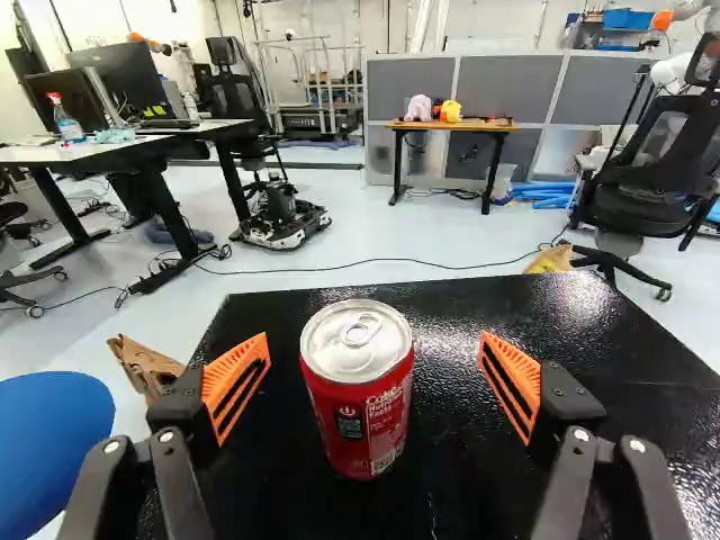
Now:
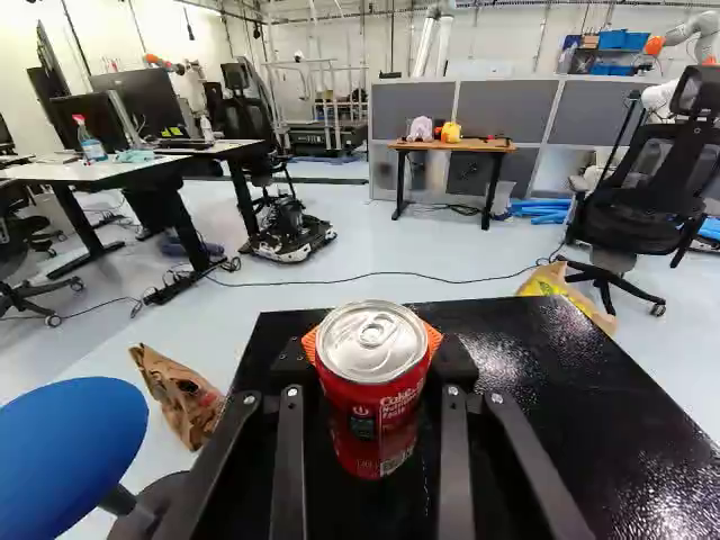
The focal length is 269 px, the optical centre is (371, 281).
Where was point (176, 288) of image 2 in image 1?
[162, 277]
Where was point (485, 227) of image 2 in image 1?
[485, 212]
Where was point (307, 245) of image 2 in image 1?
[301, 231]
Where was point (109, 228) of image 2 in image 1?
[95, 216]
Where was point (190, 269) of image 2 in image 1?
[177, 257]
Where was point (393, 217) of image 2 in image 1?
[390, 202]
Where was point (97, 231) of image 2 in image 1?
[81, 219]
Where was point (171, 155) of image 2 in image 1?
[153, 135]
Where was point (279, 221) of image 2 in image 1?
[271, 205]
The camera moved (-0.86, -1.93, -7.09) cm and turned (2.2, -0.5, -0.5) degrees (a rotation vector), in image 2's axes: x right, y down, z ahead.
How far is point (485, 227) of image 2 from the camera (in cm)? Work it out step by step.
Match in image 1: (485, 212)
Lens distortion: small
With the camera's turn undone = (485, 212) rotated by (-2.2, 0.5, 0.5) degrees = (487, 224)
Disparity in y = 224 - 227 = -3 px, too small to triangulate
Depth by eye ≈ 255.4 cm
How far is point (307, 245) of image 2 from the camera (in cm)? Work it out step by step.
Match in image 1: (301, 231)
Lens distortion: small
With the camera's turn undone = (301, 231) rotated by (-2.2, 0.5, 0.5) degrees = (304, 241)
Disparity in y = 241 - 245 = -4 px, too small to triangulate
Depth by eye ≈ 206.2 cm
